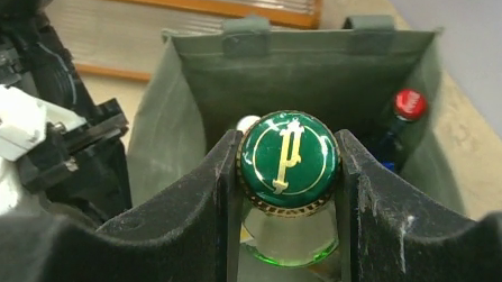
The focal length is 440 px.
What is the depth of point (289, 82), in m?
0.45
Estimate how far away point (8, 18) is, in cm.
21.1
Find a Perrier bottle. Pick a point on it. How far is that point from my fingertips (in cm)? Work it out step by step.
Where the fingertips would meet: pixel (290, 137), depth: about 15.0 cm
Perrier bottle: pixel (288, 157), depth: about 11.0 cm
Ahead = object depth - fingertip depth = 11.0 - 15.0 = -4.0 cm
Right of the fingertips: about 0.0 cm
Down from the fingertips: about 0.1 cm
Total distance = sqrt(ahead^2 + right^2 + down^2) = sqrt((-4.0)^2 + 0.0^2 + 0.1^2) = 4.0 cm
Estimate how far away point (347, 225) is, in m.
0.12
